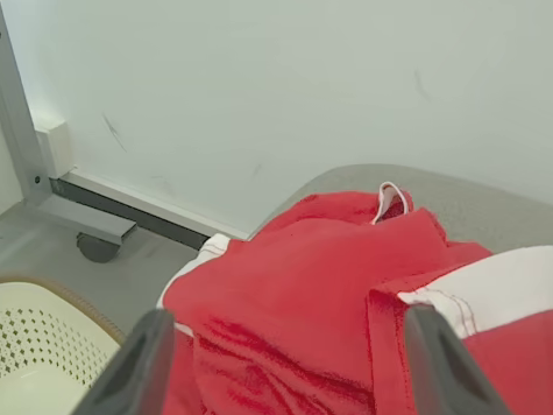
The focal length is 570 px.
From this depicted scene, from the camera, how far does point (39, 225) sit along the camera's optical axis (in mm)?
1035

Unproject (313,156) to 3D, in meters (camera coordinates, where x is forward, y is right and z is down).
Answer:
(0.759, 0.049, -0.063)

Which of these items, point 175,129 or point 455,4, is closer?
point 455,4

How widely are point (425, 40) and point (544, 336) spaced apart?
452 millimetres

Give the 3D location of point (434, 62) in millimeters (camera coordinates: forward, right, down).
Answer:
(639, 171, -153)

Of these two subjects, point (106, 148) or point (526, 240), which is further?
point (106, 148)

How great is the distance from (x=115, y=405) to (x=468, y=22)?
2.001 feet

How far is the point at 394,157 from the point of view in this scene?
707 mm

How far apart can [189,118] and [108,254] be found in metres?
0.30

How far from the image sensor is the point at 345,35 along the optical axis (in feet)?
2.20

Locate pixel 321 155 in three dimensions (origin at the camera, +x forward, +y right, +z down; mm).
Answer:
(750, 59, -64)

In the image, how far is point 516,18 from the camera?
587 millimetres

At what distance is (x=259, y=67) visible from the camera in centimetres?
73.7

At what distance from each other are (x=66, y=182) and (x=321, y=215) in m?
0.73

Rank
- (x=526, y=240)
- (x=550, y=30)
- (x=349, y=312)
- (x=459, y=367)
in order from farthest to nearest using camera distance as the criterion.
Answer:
(x=550, y=30), (x=526, y=240), (x=349, y=312), (x=459, y=367)

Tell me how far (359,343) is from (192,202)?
2.237 feet

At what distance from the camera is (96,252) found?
969mm

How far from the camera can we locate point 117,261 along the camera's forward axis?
37.57 inches

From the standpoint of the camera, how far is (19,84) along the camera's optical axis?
0.92 meters

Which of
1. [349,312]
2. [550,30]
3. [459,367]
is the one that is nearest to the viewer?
[459,367]

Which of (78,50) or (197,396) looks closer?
(197,396)

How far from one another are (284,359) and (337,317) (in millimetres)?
31

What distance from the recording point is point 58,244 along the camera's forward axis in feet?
3.27
